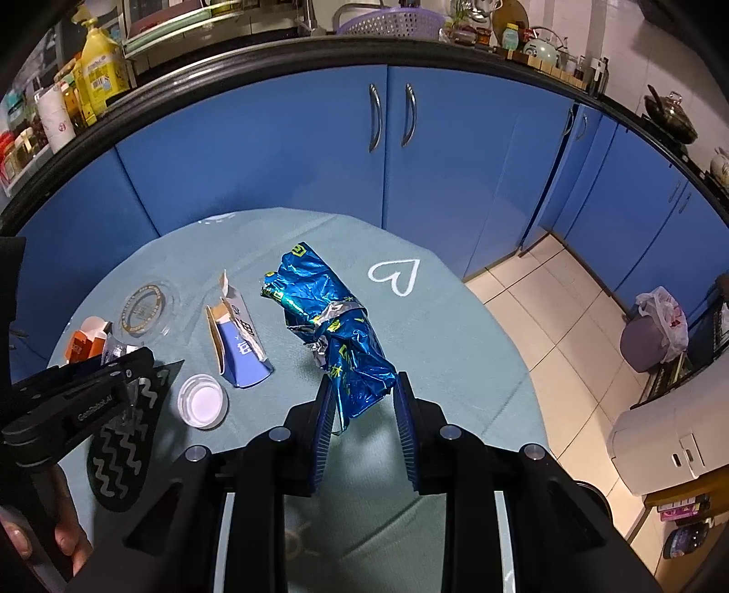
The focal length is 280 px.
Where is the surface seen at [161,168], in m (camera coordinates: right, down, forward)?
(-0.236, -0.165, 0.232)

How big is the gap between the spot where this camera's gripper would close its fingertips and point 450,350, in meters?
0.09

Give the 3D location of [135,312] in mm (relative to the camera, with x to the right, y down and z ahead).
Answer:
(-232, 3, 214)

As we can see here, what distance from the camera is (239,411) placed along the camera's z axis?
17.1cm

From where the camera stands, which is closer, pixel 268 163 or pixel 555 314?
pixel 268 163

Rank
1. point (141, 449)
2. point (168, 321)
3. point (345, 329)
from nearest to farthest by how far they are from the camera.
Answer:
point (345, 329) < point (141, 449) < point (168, 321)

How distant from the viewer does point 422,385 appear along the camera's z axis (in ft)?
0.60

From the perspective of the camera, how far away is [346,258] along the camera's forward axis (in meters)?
0.25

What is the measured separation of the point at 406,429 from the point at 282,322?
0.15 m

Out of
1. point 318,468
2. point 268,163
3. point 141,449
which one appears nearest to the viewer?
point 318,468

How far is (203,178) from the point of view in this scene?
0.905 ft

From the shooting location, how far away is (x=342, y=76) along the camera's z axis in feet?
0.86

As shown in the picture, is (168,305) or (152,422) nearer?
(152,422)

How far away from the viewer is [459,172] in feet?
1.70

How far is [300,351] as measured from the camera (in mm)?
198

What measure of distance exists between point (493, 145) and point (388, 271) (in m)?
0.50

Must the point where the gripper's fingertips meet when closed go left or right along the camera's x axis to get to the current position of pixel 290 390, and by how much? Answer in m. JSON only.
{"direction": "left", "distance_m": 0.052}

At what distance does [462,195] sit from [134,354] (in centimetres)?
65.4

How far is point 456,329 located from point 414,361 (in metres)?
0.04

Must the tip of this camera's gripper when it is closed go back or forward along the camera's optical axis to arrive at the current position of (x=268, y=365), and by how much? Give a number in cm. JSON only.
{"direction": "forward", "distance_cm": 5.7}

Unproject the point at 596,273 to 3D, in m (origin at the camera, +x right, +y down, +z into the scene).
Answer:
(1.119, -0.174, 1.001)

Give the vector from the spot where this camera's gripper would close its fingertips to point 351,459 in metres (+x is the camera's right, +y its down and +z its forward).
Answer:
(-0.009, 0.056, 0.027)

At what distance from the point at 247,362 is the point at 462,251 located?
740 mm

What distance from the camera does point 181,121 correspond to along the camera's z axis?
0.675 ft

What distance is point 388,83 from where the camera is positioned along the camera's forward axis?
29.9cm

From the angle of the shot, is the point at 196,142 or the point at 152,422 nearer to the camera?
the point at 152,422

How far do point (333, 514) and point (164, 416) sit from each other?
0.14 meters
